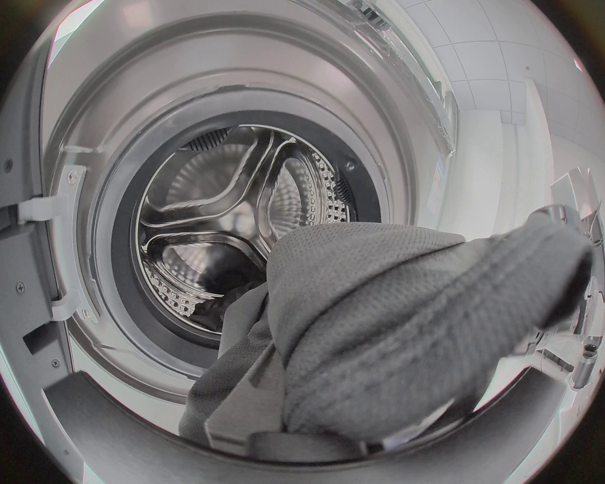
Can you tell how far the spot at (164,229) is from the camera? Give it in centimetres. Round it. That's 31cm.
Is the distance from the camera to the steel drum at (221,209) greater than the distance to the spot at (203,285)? No
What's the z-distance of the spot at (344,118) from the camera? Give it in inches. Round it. Roughly 5in from the viewpoint.
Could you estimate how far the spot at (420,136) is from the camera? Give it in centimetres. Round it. Roughly 18cm from the viewpoint.
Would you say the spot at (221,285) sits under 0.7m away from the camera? Yes
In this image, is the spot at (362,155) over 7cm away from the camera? Yes
